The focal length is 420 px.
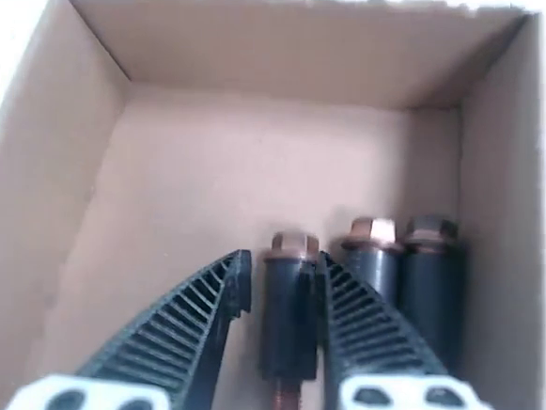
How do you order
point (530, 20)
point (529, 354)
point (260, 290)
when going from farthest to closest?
point (260, 290) > point (530, 20) > point (529, 354)

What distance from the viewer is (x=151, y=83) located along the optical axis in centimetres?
18.3

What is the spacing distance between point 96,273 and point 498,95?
0.488ft

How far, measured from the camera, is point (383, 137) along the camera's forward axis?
0.534ft

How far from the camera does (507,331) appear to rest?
0.099m

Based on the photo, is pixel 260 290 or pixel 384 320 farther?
pixel 260 290

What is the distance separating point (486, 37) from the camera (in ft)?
0.410

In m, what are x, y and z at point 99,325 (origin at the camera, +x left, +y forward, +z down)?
(0.062, 0.152, 0.043)

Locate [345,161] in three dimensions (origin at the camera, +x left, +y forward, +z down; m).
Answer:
(-0.028, 0.162, -0.017)

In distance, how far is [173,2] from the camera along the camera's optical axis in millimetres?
138

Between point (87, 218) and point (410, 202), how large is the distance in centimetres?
12.4

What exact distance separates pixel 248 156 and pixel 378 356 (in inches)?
3.94

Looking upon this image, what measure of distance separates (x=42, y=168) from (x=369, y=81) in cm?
11.8

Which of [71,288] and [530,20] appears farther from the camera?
[71,288]

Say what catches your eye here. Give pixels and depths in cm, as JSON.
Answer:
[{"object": "brown cardboard box", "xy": [205, 166], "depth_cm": 16.9}]

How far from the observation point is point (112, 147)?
17.8cm

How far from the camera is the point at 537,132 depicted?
10.1 cm

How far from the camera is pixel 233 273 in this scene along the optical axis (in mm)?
127
